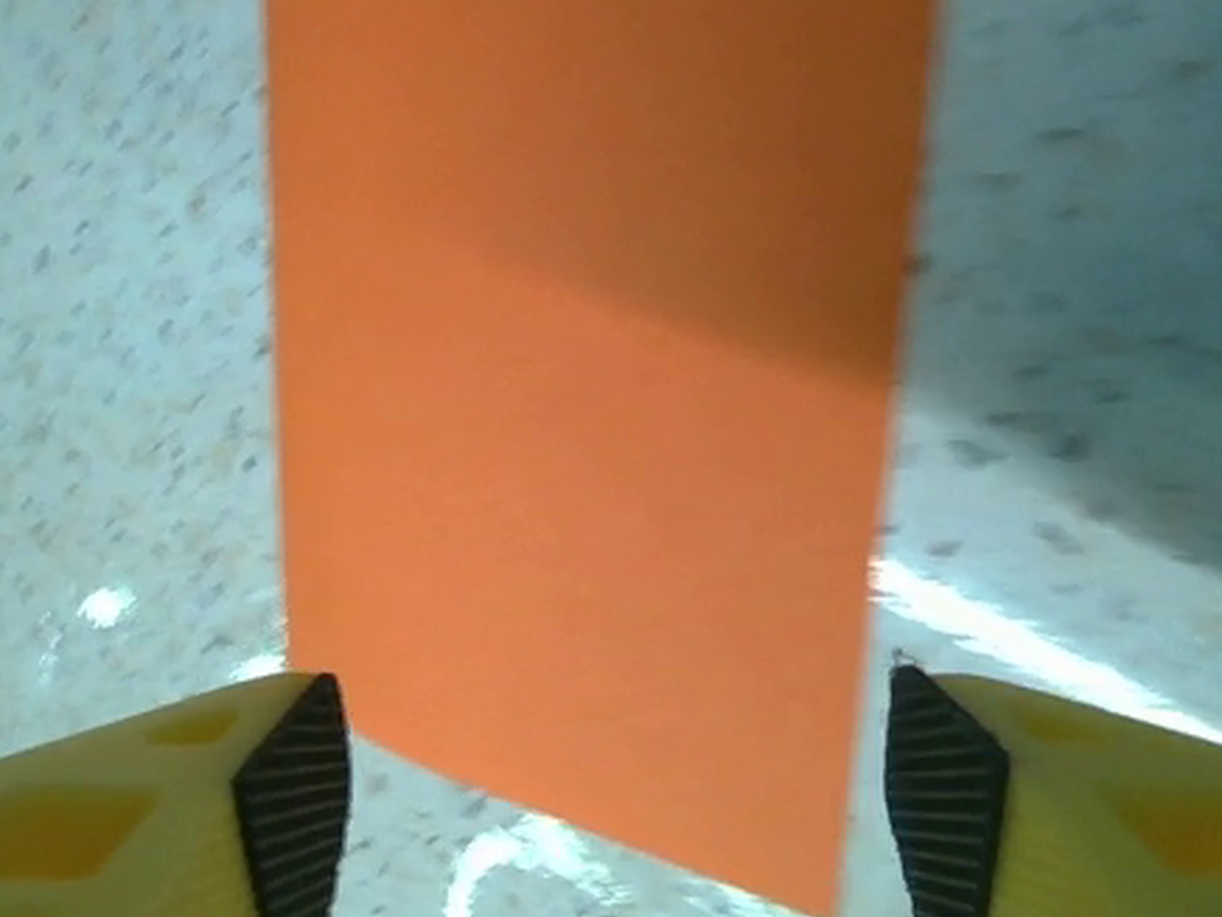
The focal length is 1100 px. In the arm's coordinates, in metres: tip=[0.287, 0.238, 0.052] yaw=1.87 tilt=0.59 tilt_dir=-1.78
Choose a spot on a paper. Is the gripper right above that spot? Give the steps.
Paper: at (601, 197)
Where the gripper would land: (805, 549)
Error right in the picture ~ -0.027 m
Error up in the picture ~ 0.041 m
Picture right, in the arm's axes = (cos(yaw), sin(yaw)) = (cos(1.87), sin(1.87)) = (-0.295, 0.956)
Picture up, in the arm's axes = (-sin(yaw), cos(yaw)) = (-0.956, -0.295)
Move = error right * picture right + error up * picture up = -0.027 * (-0.295, 0.956) + 0.041 * (-0.956, -0.295) = (-0.031, -0.038) m
Target = tip + move = (0.287, 0.238) + (-0.031, -0.038) = (0.256, 0.200) m
Distance to move = sqrt((-0.031)**2 + (-0.038)**2) = 0.049 m
Lined up (within 0.02 m)? 0.049 >= 0.02, so no
